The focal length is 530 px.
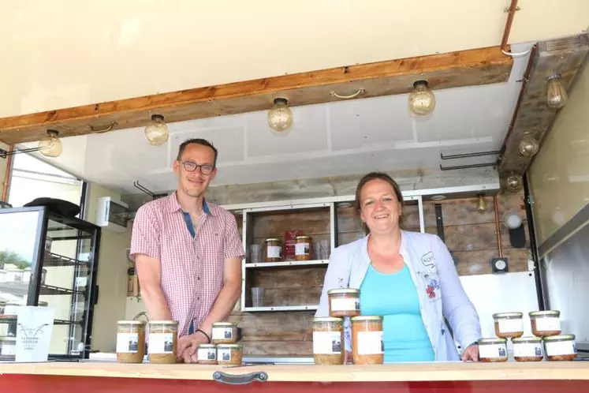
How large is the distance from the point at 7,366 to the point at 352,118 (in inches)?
91.0

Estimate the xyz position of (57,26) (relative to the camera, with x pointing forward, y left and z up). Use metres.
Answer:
(2.15, 0.96, 0.69)

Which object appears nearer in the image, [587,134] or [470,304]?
[470,304]

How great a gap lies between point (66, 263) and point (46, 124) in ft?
4.27

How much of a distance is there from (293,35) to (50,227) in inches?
90.6

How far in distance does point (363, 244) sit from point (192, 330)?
722 millimetres

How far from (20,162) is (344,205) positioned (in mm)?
2322

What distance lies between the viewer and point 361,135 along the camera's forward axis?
346cm

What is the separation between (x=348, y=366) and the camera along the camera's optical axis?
1.15m

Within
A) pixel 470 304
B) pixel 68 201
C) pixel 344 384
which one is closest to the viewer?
pixel 344 384

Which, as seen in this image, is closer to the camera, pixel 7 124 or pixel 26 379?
pixel 26 379

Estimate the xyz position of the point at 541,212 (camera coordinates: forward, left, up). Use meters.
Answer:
(3.67, -1.71, -0.11)

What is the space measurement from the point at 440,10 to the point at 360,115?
3.67 feet

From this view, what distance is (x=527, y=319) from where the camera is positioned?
11.4ft

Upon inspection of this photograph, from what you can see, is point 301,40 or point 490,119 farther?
point 490,119

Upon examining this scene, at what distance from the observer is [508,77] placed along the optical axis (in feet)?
8.13

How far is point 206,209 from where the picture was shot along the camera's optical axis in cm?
218

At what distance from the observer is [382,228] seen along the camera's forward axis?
6.23 feet

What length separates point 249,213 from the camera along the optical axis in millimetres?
4145

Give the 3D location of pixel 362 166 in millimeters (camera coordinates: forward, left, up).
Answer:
(4027, -517, 225)

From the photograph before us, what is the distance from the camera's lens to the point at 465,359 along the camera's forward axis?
1.51 m

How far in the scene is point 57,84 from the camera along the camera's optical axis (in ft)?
8.64

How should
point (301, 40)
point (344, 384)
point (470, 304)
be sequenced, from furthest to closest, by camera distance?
point (301, 40), point (470, 304), point (344, 384)
